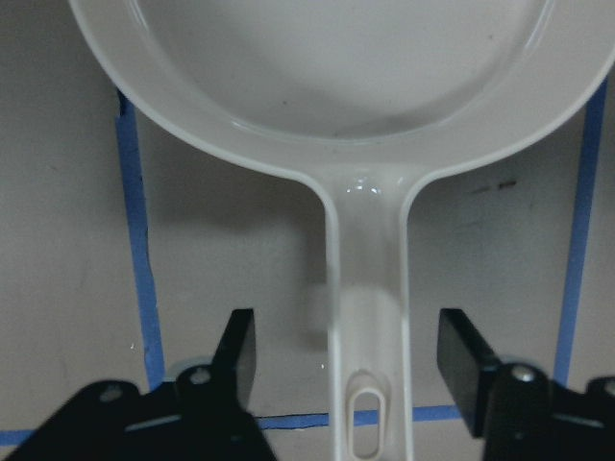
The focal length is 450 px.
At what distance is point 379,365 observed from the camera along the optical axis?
17.1 cm

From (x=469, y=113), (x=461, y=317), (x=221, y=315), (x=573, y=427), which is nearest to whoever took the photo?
(x=573, y=427)

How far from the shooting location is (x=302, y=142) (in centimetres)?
20.8

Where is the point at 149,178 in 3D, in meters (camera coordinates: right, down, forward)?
(-0.083, -0.025, 0.225)

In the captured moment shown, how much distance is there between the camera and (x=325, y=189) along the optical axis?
0.520 feet

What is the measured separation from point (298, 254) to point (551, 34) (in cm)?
15.5

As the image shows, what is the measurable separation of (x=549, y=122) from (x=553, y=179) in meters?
0.093

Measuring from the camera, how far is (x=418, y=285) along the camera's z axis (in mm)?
248

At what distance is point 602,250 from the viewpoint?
0.828 ft

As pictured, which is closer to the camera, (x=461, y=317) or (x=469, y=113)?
(x=461, y=317)

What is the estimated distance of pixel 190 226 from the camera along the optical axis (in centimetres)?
23.2

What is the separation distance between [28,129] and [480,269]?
0.242 metres

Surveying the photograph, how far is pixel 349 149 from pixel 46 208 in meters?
0.155

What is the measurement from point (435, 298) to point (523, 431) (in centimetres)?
16.1

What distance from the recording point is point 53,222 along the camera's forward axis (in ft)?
0.742

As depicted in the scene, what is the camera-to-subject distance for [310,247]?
239 mm

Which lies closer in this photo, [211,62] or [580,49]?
[580,49]

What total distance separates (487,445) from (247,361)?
0.212 ft

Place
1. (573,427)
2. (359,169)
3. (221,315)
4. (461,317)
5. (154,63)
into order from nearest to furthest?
(573,427) → (461,317) → (359,169) → (154,63) → (221,315)

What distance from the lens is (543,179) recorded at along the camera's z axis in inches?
9.46

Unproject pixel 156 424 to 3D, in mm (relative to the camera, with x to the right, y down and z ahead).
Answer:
(-32, 40, 92)

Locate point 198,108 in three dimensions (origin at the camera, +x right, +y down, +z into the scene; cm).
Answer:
(-5.2, -5.4, 20.1)

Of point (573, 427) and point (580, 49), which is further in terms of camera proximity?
point (580, 49)
